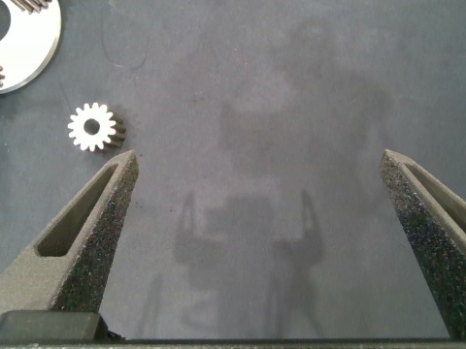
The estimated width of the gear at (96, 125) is 43 mm.
